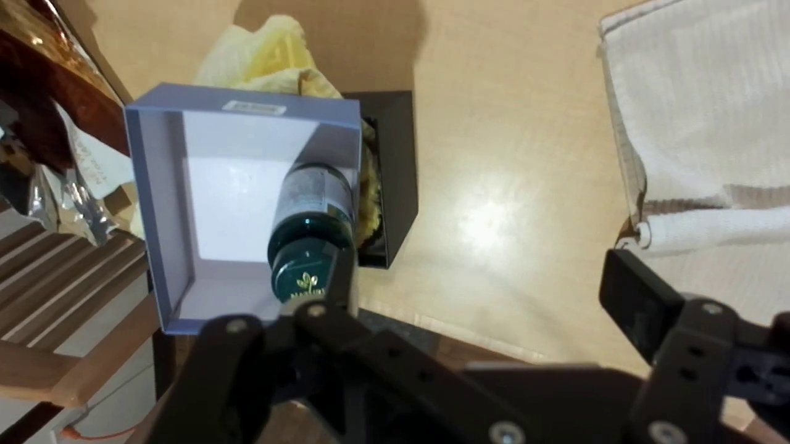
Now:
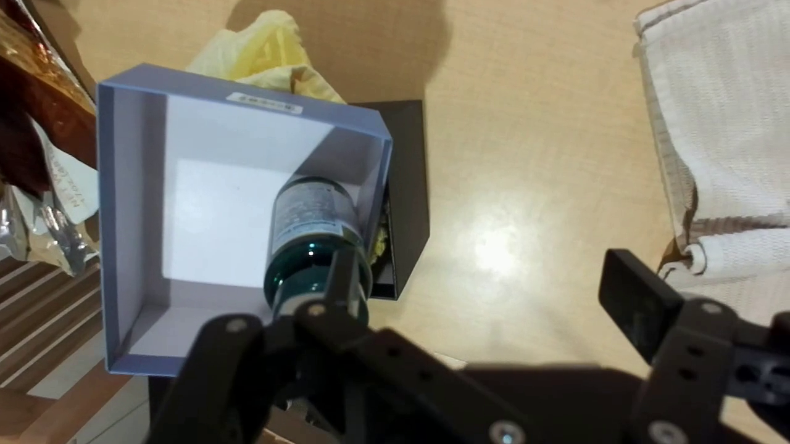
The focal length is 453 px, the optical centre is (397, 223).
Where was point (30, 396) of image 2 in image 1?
[56, 354]
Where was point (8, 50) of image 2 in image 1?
[34, 39]
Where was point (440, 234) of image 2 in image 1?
[427, 211]
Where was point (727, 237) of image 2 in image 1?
[670, 216]
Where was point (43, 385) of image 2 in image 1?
[68, 344]
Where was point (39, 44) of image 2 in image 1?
[61, 33]
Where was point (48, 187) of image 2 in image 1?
[71, 165]
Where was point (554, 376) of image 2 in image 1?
on the gripper
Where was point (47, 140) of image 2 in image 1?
[71, 123]
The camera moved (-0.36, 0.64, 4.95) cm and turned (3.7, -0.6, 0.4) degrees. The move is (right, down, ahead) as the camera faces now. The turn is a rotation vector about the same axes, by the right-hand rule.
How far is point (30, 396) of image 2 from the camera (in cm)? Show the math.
Match in image 1: (56, 354)
Lens distortion: small
Without the rotation = (56, 354) rotated by (-3.7, 0.6, -0.4) degrees = (57, 388)
Disparity in x = 57 − 30 = 27 px
Pixels from centre = 57 − 397 = -340 px
Depth = (focal length × move right − pixels from centre × move ahead) / disparity = (453 × (-0.36) − (-340) × 4.95) / 27 = (-163.08 − (-1683)) / 27 = 1519.92 / 27 = 56.3 cm
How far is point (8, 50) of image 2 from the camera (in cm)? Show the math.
Match in image 1: (34, 39)
Lens distortion: small
Without the rotation = (34, 39) rotated by (-3.7, 0.6, -0.4) degrees = (49, 76)
Disparity in x = 49 − 8 = 41 px
Pixels from centre = 49 − 397 = -348 px
Depth = (focal length × move right − pixels from centre × move ahead) / disparity = (453 × (-0.36) − (-348) × 4.95) / 41 = (-163.08 − (-1722.6)) / 41 = 1559.52 / 41 = 38.0 cm
